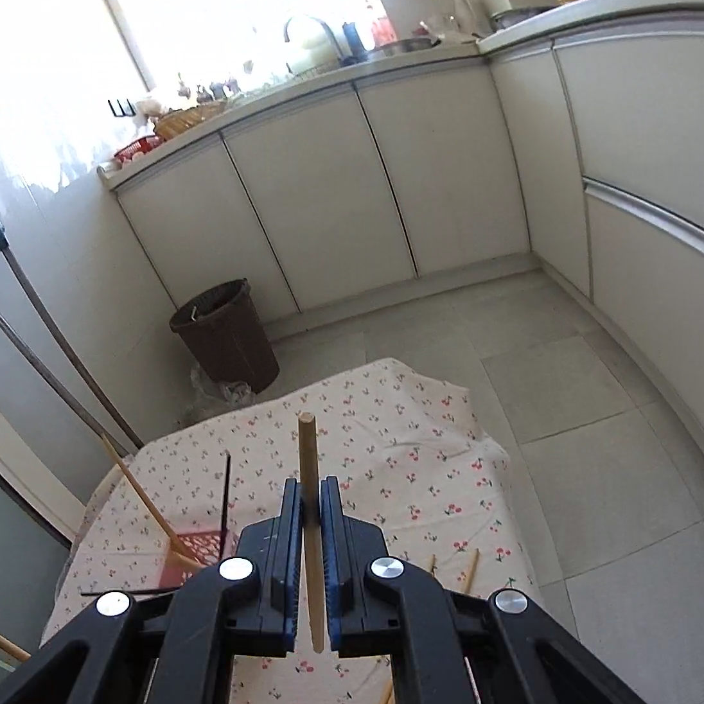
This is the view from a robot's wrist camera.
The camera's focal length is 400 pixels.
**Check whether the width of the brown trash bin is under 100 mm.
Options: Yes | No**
No

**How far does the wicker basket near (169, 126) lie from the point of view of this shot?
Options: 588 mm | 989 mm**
989 mm

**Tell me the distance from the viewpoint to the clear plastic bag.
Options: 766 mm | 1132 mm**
1132 mm

